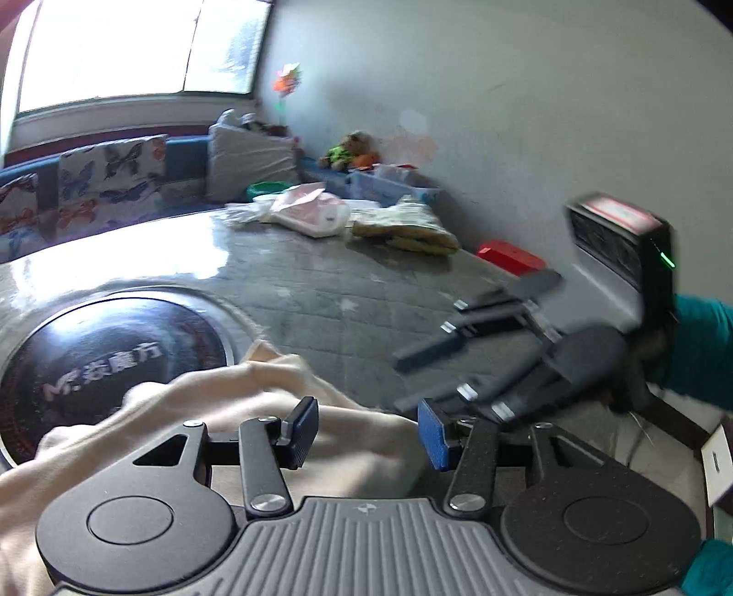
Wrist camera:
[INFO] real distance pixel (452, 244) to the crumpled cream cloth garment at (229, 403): 46.2 cm.
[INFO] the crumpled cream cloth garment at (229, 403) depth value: 20.3 cm.
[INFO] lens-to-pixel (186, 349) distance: 26.0 cm.
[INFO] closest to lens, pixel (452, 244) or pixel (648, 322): Pixel (648, 322).
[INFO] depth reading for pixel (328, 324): 33.0 cm.
